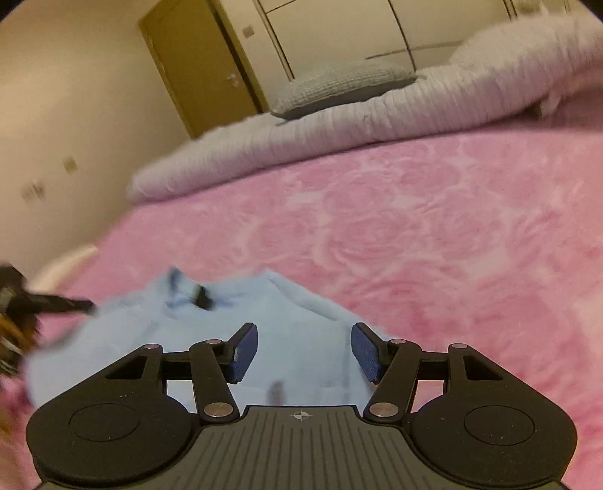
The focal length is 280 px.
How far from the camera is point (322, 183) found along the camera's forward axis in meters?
0.462

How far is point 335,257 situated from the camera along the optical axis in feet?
0.918

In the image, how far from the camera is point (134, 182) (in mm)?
1029

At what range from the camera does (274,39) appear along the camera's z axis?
1.529m

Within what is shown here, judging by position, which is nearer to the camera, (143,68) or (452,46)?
(452,46)

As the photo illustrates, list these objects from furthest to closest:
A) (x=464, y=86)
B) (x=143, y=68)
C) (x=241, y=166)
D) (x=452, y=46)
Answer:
(x=143, y=68)
(x=452, y=46)
(x=241, y=166)
(x=464, y=86)

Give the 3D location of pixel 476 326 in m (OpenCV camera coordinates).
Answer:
(0.120, 0.045, 0.148)

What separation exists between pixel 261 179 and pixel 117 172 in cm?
172.7

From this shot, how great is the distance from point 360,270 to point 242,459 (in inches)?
8.65

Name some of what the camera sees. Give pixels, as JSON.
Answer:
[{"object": "cloth", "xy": [294, 320]}]

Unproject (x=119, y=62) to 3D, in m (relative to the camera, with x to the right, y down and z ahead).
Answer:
(-1.455, -1.619, 1.522)

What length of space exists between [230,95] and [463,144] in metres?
2.018

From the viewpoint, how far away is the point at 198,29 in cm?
155.1

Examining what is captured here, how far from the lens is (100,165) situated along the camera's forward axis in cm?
158.6

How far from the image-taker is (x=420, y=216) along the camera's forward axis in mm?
274

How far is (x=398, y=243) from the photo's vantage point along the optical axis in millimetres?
256

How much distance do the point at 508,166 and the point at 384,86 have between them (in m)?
0.412

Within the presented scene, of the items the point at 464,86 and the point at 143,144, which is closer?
the point at 464,86
